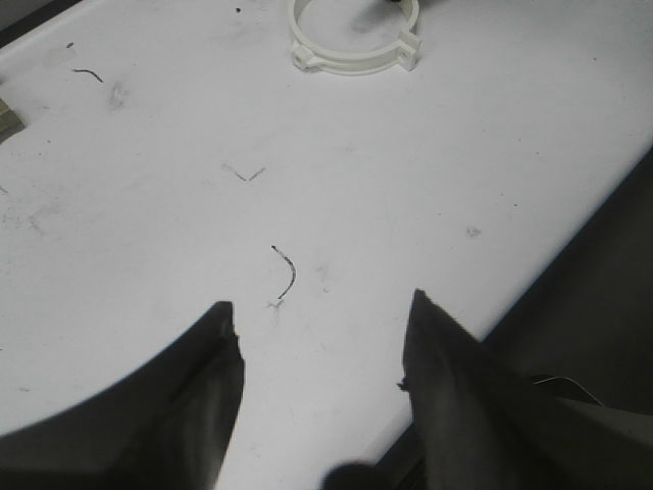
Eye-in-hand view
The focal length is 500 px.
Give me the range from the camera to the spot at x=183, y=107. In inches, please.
17.2 inches.
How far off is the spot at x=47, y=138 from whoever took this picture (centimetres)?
42.6 centimetres.
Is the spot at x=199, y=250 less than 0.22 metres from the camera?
Nope.
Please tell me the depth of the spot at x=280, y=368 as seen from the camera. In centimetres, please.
33.2 centimetres.
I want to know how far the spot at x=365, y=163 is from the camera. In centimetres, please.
40.5 centimetres.
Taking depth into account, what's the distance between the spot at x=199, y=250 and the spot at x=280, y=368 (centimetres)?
10.8 centimetres.
